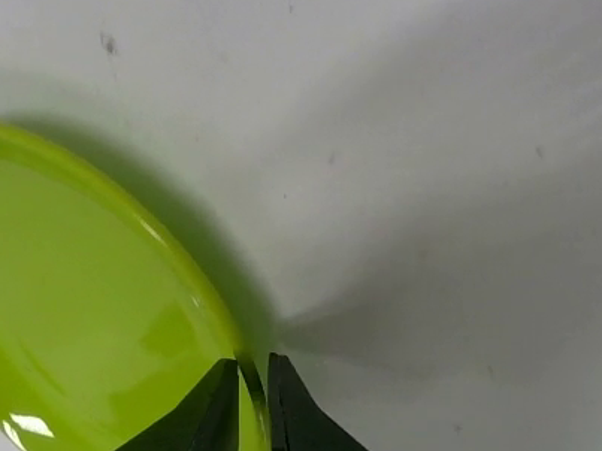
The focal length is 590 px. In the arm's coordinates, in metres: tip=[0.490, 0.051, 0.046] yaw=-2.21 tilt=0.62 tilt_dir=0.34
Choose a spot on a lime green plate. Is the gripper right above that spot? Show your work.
Lime green plate: at (73, 318)
Spot straight below the gripper: (277, 344)
Offset right in the image ≈ -0.065 m
Offset up in the image ≈ -0.006 m, after correcting for the viewing angle (in raw pixels, the point is above the landing spot)
Image right, in the arm's axes = (cos(yaw), sin(yaw)) = (cos(-2.21), sin(-2.21)) = (-0.597, -0.803)
Image up, in the arm's axes = (-sin(yaw), cos(yaw)) = (0.803, -0.597)
Move = offset right × image right + offset up × image up = -0.065 × (-0.597, -0.803) + (-0.006) × (0.803, -0.597) = (0.034, 0.056) m
Target = tip + move = (0.490, 0.051) + (0.034, 0.056) = (0.524, 0.107) m
Length of the move = √(0.034² + 0.056²) = 0.066 m
Lined up (within 0.02 m)? 0.066 ≥ 0.02, so no
